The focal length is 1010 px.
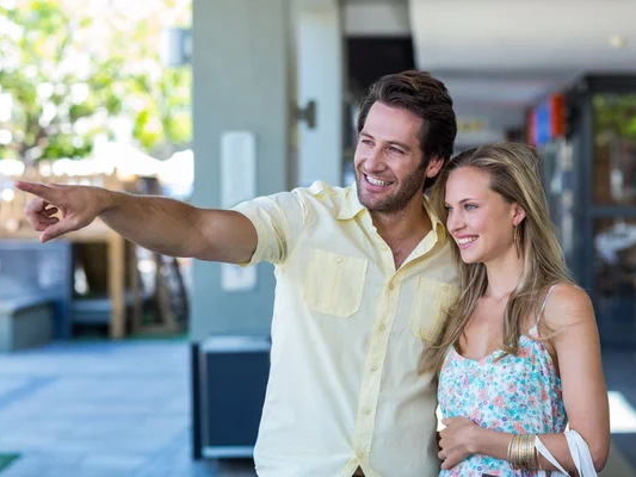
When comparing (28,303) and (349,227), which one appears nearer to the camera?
(349,227)

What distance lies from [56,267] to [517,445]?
10.8 metres

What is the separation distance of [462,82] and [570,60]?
252cm

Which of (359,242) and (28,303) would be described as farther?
(28,303)

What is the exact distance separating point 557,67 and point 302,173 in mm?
3385

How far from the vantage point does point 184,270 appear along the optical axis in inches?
744

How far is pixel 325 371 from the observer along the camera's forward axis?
234 cm

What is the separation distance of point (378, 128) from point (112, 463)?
4.52m

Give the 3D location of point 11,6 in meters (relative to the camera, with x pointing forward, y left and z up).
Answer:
(19.12, 5.84, 4.42)

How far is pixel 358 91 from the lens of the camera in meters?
16.8

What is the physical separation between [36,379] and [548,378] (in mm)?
7907

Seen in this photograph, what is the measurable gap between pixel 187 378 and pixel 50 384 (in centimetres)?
124

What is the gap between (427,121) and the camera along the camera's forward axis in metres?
2.43

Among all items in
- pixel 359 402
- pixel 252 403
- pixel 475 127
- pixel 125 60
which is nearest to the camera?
pixel 359 402

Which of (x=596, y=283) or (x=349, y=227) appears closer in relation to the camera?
(x=349, y=227)

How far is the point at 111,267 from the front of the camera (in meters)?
12.2

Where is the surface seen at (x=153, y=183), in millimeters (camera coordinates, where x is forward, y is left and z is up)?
(13603, 2228, 751)

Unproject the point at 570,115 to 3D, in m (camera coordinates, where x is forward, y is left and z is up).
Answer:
(12.19, -3.06, 1.49)

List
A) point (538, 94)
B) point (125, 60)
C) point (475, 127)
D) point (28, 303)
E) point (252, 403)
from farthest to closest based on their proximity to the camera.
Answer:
point (125, 60)
point (475, 127)
point (538, 94)
point (28, 303)
point (252, 403)

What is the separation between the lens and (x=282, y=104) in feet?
20.4

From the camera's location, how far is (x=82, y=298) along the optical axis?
1278cm

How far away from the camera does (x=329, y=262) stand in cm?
240

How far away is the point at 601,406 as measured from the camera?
2170mm
